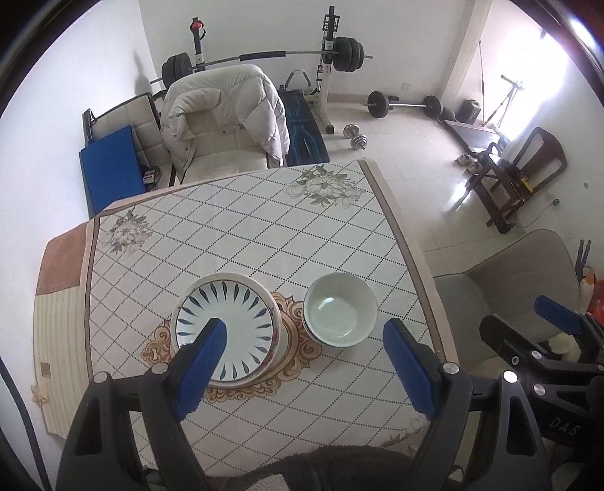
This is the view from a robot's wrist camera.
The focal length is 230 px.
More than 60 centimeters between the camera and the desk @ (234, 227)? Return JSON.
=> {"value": false}
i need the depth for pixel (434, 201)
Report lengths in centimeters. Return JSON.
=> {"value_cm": 144.7}
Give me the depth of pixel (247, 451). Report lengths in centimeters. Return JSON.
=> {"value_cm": 29.4}
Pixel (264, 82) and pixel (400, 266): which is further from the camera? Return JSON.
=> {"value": "pixel (264, 82)"}
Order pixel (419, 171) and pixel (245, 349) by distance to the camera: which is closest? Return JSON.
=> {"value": "pixel (245, 349)"}
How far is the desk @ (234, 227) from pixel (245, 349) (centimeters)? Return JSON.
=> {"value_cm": 25.4}
